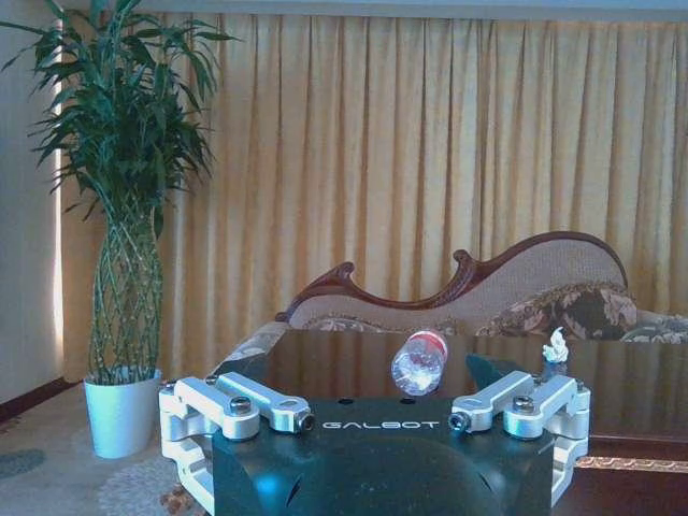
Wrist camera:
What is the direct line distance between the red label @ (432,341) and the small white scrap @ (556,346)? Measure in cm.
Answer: 24.8 centimeters
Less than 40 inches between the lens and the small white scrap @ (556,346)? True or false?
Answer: true
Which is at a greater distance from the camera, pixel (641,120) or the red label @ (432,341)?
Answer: pixel (641,120)
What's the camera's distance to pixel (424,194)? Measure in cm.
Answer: 254.4 centimeters
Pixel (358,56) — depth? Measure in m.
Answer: 2.526 meters
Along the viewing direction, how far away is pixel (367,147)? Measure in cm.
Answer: 255.4 centimeters
